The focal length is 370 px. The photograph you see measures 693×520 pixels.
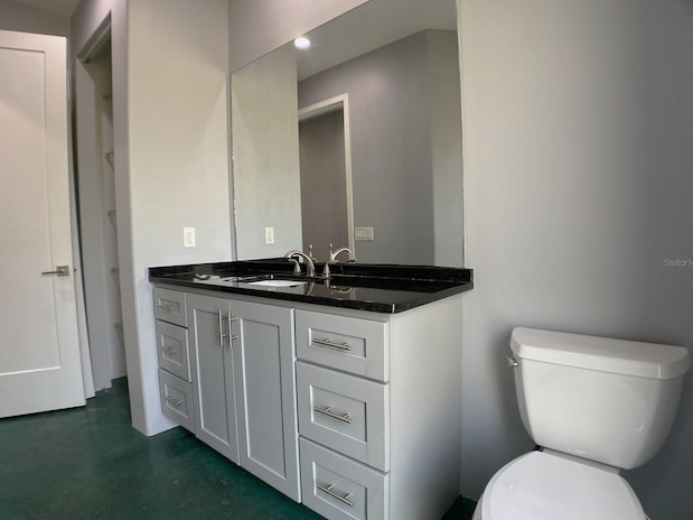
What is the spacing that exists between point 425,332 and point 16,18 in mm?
3367

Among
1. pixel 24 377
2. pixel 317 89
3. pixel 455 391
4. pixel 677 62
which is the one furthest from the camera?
pixel 24 377

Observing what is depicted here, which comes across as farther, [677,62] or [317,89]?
[317,89]

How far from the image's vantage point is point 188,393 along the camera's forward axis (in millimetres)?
1834

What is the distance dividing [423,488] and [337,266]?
103 centimetres

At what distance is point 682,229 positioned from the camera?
3.38ft

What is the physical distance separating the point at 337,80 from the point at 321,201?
604 millimetres

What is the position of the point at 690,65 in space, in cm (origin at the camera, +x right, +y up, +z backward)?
(94, 53, -100)

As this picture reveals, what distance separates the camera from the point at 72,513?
1.44 meters

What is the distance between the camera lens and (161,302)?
6.41 ft

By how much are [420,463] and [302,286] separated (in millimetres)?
786

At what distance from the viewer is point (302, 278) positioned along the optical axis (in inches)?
74.8

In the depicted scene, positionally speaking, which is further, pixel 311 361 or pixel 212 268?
pixel 212 268

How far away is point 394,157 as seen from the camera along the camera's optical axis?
167cm

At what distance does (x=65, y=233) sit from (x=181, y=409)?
1.38 m

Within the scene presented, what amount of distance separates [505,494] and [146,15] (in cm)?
254

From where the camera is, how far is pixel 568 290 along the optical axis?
1.21m

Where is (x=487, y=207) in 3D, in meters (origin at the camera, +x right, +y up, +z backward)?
(0.53, 0.19, -1.36)

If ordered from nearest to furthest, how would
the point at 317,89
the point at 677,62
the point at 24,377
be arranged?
the point at 677,62, the point at 317,89, the point at 24,377

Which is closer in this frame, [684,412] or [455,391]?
[684,412]

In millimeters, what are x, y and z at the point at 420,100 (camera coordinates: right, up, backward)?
(315, 679, -1559)

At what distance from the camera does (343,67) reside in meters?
1.80

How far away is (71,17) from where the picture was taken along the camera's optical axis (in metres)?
2.64
